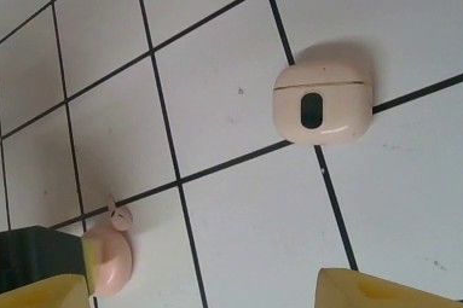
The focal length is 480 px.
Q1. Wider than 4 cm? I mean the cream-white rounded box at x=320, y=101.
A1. yes

